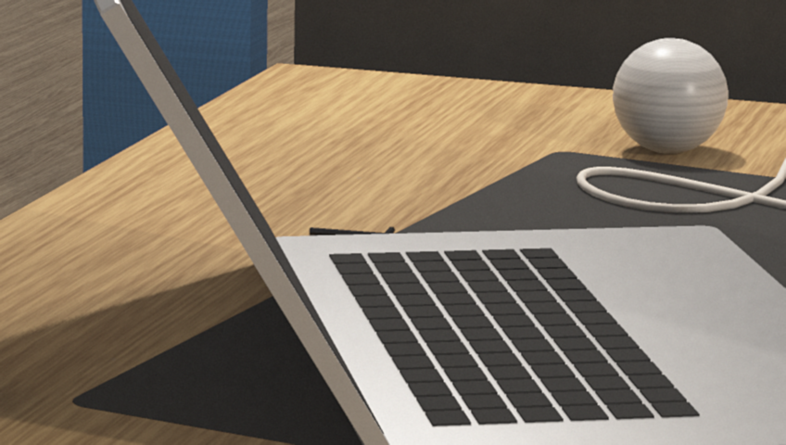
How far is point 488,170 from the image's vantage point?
1.664 meters

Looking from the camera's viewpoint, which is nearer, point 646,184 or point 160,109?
point 160,109

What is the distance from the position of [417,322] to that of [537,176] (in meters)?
0.346

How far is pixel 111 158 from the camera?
1.671m

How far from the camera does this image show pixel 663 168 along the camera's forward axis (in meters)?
1.677

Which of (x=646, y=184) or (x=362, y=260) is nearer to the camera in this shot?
(x=362, y=260)

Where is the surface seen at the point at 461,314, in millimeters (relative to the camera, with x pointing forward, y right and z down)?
(1332, 31, 42)

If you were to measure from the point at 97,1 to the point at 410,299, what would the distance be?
31.1 cm

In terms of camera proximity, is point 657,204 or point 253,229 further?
point 657,204

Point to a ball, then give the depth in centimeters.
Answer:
(670,95), 167.6 centimeters

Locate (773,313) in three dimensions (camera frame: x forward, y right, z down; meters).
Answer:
(1.348, 0.174, 0.042)

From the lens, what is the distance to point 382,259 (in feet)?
4.667

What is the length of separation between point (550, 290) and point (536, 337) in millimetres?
81

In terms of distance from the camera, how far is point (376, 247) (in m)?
1.448

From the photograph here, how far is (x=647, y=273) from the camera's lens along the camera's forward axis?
141.2 cm

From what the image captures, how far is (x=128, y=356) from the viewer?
1.304m

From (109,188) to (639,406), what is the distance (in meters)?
0.481

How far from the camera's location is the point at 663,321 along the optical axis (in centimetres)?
133.2
